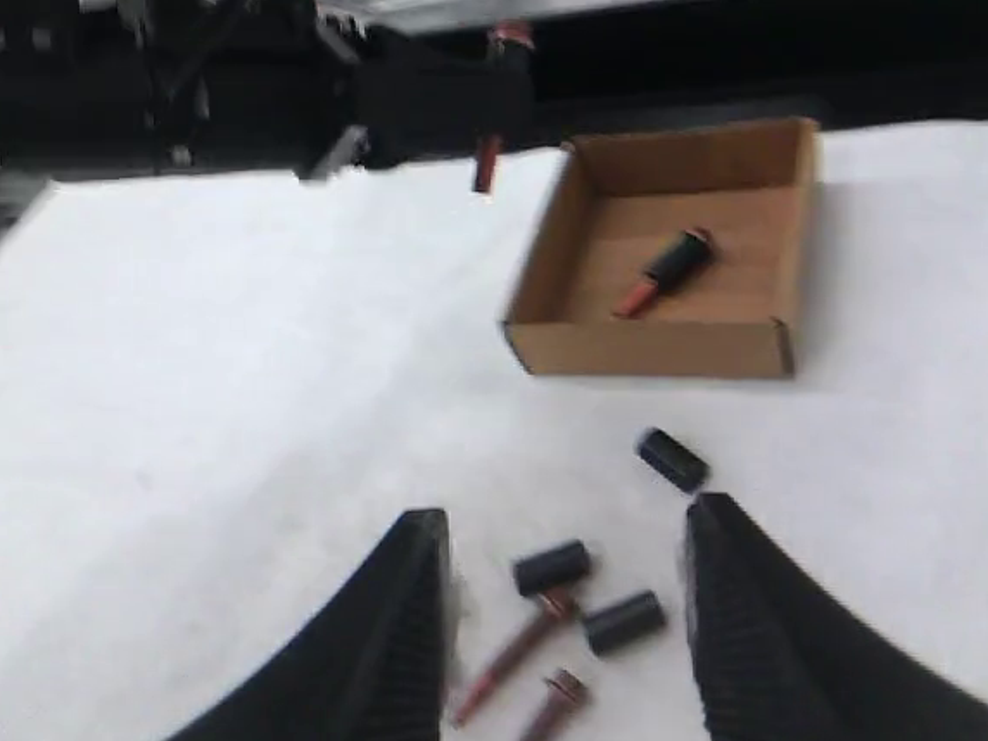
- depth at the cardboard box at pixel (x=738, y=180): 472 mm
- the cardboard box at pixel (x=738, y=180) width, estimated: 137 mm
- measured distance the copper bolt at pixel (x=557, y=603) to the cardboard box at pixel (x=738, y=180): 249 mm
